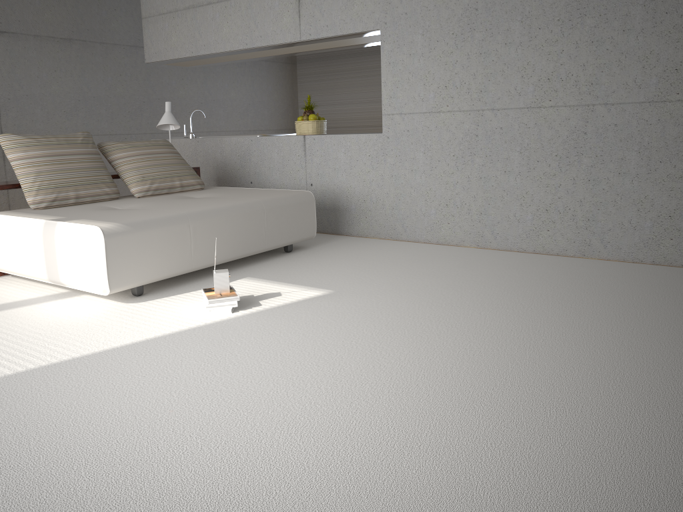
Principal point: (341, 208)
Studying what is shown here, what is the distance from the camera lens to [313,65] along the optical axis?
11.0 meters

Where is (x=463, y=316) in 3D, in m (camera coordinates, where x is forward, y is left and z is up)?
(3.31, -0.69, -0.60)

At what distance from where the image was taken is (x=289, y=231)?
5.05 metres

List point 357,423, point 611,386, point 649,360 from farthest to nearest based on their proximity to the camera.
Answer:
point 649,360
point 611,386
point 357,423

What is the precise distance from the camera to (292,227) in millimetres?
5078

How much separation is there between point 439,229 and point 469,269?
0.97 m

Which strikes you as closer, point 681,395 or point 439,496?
point 439,496

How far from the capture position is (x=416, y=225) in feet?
17.9

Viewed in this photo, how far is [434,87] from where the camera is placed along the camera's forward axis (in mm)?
5183

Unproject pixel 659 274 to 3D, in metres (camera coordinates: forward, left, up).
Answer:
(4.07, -2.19, -0.45)

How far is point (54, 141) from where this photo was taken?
4.87 metres

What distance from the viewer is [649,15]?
13.7 feet

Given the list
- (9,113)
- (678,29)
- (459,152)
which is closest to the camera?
(678,29)

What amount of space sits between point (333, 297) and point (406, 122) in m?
2.20

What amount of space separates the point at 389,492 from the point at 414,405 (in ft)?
1.83

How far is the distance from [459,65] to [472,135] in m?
0.61

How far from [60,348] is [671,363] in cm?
292

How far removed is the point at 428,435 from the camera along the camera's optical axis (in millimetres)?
2050

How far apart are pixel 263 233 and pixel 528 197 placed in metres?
2.18

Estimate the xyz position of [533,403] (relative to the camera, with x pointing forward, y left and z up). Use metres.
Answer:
(2.26, -0.74, -0.75)

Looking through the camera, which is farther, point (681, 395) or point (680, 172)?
point (680, 172)

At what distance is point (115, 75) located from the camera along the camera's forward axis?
806cm
